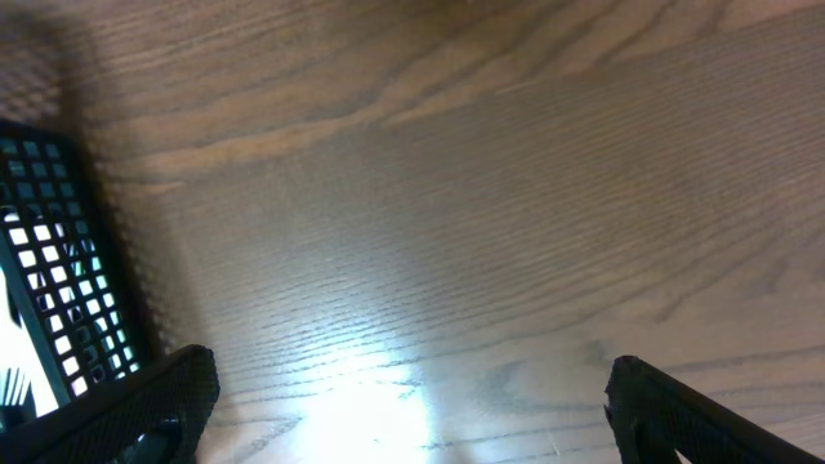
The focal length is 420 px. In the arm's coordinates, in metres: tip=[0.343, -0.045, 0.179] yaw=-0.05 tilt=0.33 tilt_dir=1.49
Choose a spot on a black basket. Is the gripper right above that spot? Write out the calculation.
Black basket: pixel (61, 264)
Spot straight below the gripper: (407, 255)
Gap right in the picture: about -0.196 m
Gap up in the picture: about 0.001 m
Picture right, in the arm's axes = (cos(yaw), sin(yaw)) = (cos(-0.05), sin(-0.05)) = (0.999, -0.050)
Picture up, in the arm's axes = (-sin(yaw), cos(yaw)) = (0.050, 0.999)
Move = gap right * picture right + gap up * picture up = -0.196 * (0.999, -0.050) + 0.001 * (0.050, 0.999) = (-0.196, 0.011) m
Target = tip + move = (0.343, -0.045) + (-0.196, 0.011) = (0.147, -0.034) m
Distance to move = sqrt((-0.196)^2 + 0.011^2) = 0.196 m
Lined up (within 0.02 m)? 0.196 >= 0.02, so no
